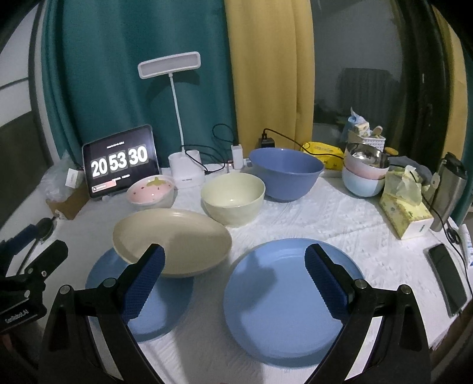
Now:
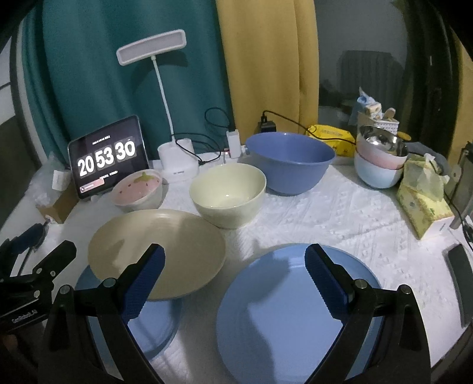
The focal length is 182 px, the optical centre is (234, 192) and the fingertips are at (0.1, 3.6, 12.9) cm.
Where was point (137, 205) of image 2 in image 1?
[151, 205]
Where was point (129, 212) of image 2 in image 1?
[144, 210]
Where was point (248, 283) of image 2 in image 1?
[250, 267]
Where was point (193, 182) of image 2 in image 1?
[202, 187]
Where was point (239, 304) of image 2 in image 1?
[243, 286]
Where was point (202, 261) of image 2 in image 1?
[211, 250]
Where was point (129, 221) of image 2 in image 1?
[145, 217]
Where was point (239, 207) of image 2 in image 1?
[243, 207]
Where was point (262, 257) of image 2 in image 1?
[261, 248]
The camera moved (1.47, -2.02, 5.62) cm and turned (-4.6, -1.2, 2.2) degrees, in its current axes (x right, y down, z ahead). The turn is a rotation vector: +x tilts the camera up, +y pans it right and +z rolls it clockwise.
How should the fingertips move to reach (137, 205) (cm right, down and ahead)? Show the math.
Match in image 1: (151, 205)
Lens distortion: too large to triangulate
Depth by eye ≈ 28.7 cm
Right of the camera ≈ -17.0 cm
Down from the camera ≈ 2.3 cm
Offset = (right, down, depth) - fingertips = (-17.0, 2.3, 28.7) - (0.1, 3.6, 12.9) = (-17.1, -1.3, 15.8) cm
If I closed now, would that point be between the fingertips? no
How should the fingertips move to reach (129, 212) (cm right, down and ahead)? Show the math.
Match in image 1: (144, 210)
Lens distortion: too large to triangulate
Depth by eye ≈ 27.1 cm
Right of the camera ≈ -17.7 cm
Down from the camera ≈ 3.4 cm
Offset = (right, down, depth) - fingertips = (-17.7, 3.4, 27.1) - (0.1, 3.6, 12.9) = (-17.8, -0.2, 14.2) cm
If I closed now, would that point be between the fingertips? no
